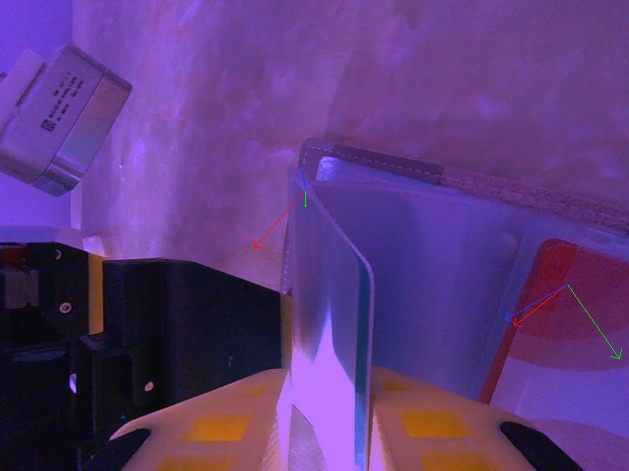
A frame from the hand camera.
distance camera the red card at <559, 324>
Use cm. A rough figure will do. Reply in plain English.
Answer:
The z-distance from the camera to the red card at <559, 324> is 8cm.
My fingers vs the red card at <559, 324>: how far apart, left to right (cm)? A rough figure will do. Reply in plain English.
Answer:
Relative to the jaws, the side-to-side position of the red card at <559, 324> is 5cm right.
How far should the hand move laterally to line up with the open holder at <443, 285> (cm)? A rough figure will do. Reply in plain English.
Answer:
To be in line with the open holder at <443, 285>, the fingertips should slide 3cm right.
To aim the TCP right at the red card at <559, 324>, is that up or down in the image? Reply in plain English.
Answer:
As shown by the wrist cam, the gripper reaches the red card at <559, 324> in aim by moving up.
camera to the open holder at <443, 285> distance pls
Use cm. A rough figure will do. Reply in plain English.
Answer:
The estimated depth of the open holder at <443, 285> from the camera is 10cm.
